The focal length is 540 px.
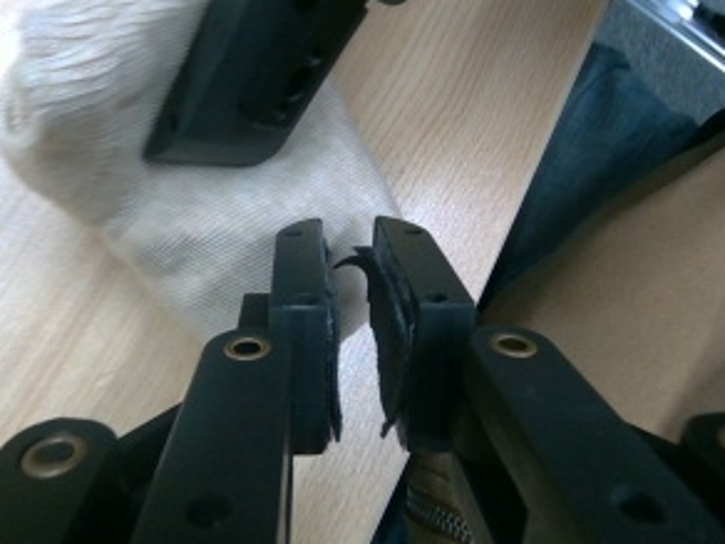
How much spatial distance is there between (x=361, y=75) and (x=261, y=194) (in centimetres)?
6.3

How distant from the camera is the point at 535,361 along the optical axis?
0.220 ft

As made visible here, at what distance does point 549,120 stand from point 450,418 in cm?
12.1

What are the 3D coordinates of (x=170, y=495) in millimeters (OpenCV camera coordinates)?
(-17, 20, 46)

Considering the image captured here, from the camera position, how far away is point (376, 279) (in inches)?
3.61

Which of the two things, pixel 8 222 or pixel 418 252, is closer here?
pixel 418 252

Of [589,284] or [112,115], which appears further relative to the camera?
[589,284]

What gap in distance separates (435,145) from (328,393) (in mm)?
100

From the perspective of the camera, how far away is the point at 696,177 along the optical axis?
18.8cm

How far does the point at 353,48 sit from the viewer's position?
150 millimetres

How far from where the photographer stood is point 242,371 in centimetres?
6.3

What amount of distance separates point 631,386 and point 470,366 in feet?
0.415

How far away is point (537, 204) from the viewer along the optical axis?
9.23 inches

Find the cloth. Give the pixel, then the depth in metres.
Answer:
(207, 209), 0.104 metres

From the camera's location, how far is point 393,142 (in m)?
0.150

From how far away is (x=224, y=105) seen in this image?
9.4 cm

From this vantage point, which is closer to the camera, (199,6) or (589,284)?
(199,6)

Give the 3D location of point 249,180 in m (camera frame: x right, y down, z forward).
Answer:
(-0.023, -0.018, 0.107)
